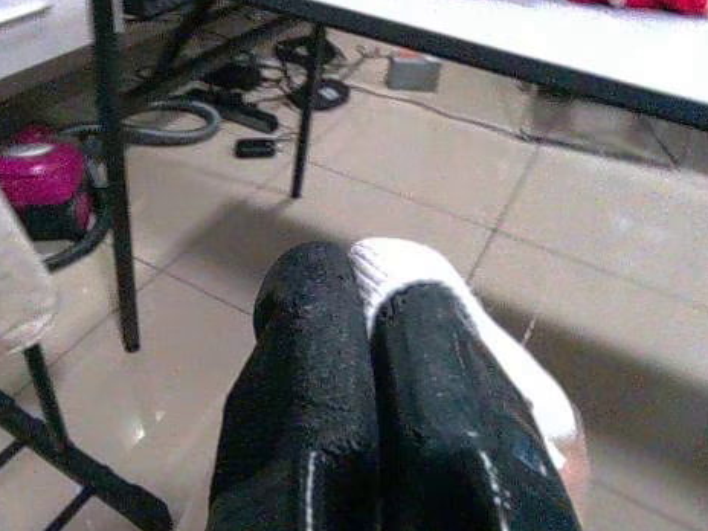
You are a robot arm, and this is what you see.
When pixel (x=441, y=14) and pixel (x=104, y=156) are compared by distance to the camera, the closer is pixel (x=441, y=14).
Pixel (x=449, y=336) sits 7.3 cm from the camera.
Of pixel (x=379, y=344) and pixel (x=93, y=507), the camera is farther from pixel (x=93, y=507).
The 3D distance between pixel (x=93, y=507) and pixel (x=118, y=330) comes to 33.2 cm.
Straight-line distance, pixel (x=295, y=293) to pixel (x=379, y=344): 1.2 cm.
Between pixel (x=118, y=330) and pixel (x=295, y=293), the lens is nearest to pixel (x=295, y=293).
